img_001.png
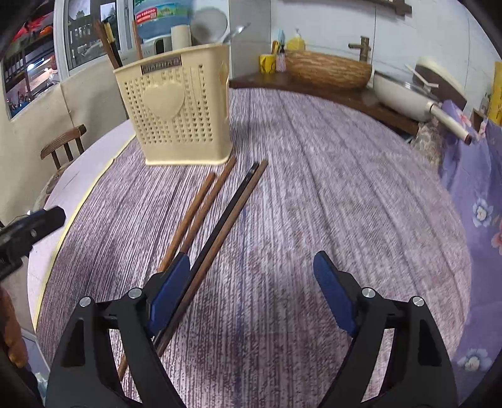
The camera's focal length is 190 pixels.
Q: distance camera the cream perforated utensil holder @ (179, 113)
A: 197 mm
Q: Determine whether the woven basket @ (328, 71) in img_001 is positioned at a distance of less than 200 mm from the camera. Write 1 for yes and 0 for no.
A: 0
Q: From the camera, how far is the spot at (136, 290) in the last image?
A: 68 mm
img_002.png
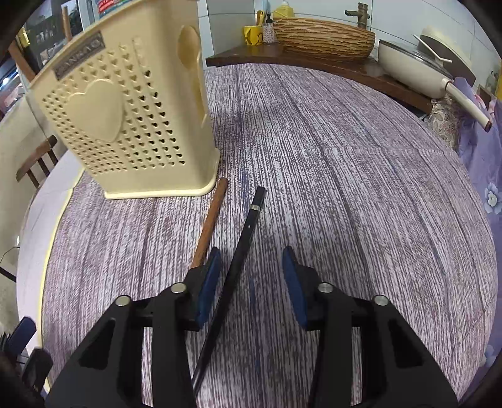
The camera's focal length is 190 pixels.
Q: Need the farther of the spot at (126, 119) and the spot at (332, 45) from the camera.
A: the spot at (332, 45)
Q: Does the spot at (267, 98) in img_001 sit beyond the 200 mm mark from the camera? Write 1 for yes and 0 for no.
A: 1
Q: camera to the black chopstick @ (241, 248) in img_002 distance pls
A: 131 mm
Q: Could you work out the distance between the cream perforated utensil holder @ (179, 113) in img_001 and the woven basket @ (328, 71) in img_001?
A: 593 mm
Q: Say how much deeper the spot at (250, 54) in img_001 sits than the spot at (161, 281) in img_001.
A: 680 mm
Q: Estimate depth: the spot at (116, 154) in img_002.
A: 122 mm
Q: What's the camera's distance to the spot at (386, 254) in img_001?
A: 151 mm
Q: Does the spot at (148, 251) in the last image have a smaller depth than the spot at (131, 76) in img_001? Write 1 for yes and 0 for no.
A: 1
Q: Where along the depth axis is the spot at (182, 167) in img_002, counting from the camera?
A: 138 mm
